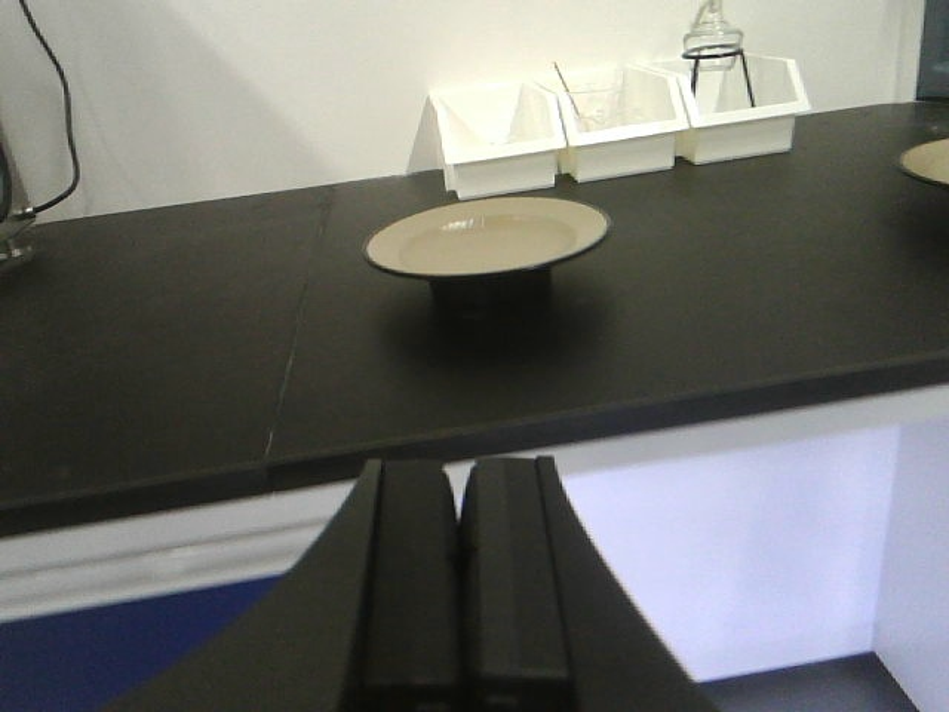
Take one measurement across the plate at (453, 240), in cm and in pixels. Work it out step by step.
True size ≈ 21.8 cm
Edges: (364, 250), (608, 223)
Size in the image = √((608 - 364)² + (250 - 223)²) = 245 px
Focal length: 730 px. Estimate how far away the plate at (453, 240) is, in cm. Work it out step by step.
Depth = focal length × true size / size in the image = 730 × 21.8 / 245 = 65.0 cm
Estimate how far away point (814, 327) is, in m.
0.529
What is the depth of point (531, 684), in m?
0.071
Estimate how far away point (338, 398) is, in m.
0.520
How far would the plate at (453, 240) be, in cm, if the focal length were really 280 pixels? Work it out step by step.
Depth = focal length × true size / size in the image = 280 × 21.8 / 245 = 24.9 cm
